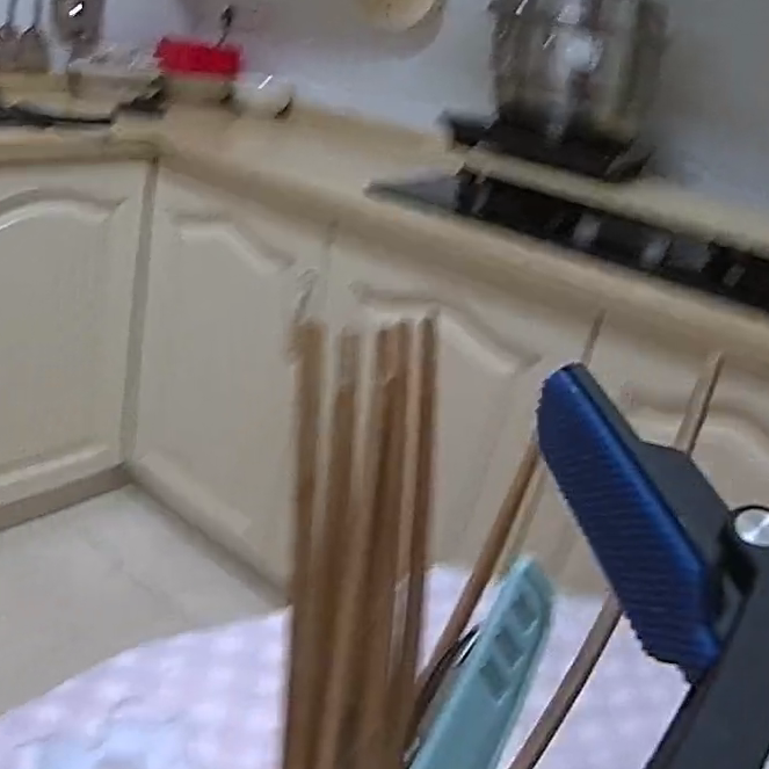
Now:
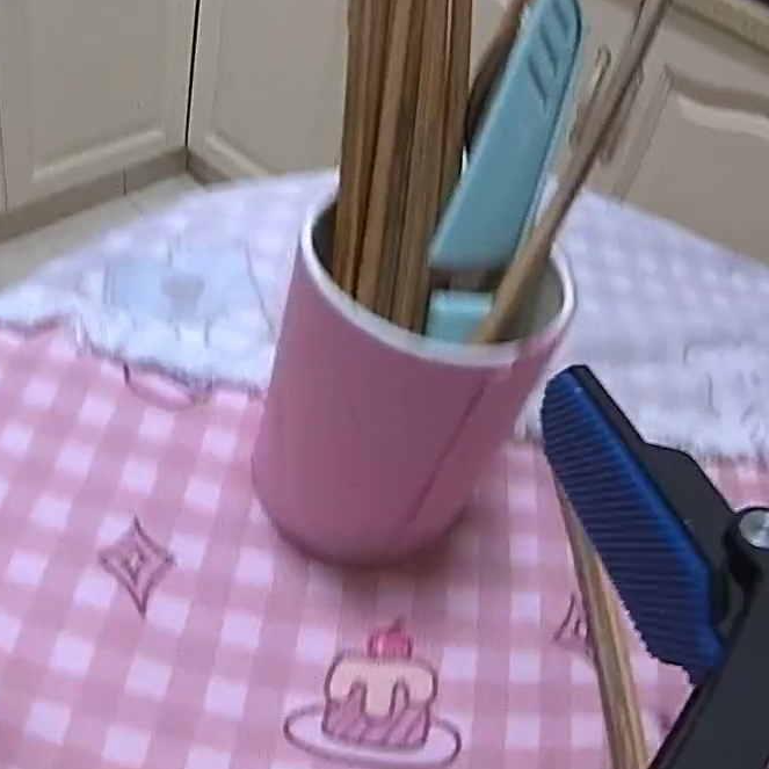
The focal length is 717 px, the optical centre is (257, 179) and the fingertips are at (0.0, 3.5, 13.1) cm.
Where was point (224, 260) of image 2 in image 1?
[161, 736]
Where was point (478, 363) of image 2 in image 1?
out of view
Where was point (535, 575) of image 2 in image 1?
out of view
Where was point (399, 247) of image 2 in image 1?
out of view
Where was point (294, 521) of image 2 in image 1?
out of view
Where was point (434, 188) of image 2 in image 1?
out of view
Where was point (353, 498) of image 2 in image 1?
out of view
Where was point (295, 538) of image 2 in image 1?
out of view
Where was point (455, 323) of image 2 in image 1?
out of view
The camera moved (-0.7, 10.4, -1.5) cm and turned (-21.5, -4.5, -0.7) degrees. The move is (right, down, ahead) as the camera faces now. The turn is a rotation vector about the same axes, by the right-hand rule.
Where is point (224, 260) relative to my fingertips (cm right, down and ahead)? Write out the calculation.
In image 1: (161, 736)
Lens distortion: too large to triangulate
Estimated depth ≈ 34.3 cm
Right of the camera = (x − centre x) × depth ÷ focal length = (224 − 257) × 34.3 ÷ 717 = -1.6 cm
Down from the camera = (y − centre y) × depth ÷ focal length = (260 − 179) × 34.3 ÷ 717 = 3.9 cm
Offset = (right, down, depth) − fingertips = (-1.6, 3.9, 34.3) − (0.0, 3.5, 13.1) = (-1.6, 0.4, 21.2) cm
Between the fingers? no
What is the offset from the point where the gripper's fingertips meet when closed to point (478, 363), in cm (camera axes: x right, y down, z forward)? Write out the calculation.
In image 1: out of view, so can't triangulate
Estimated depth ≈ 16.1 cm
Right of the camera ≈ 5.3 cm
Down from the camera ≈ 4.4 cm
Offset = (right, down, depth) − fingertips = (5.3, 4.4, 16.1) − (0.0, 3.5, 13.1) = (5.3, 0.9, 3.0) cm
Between the fingers? no
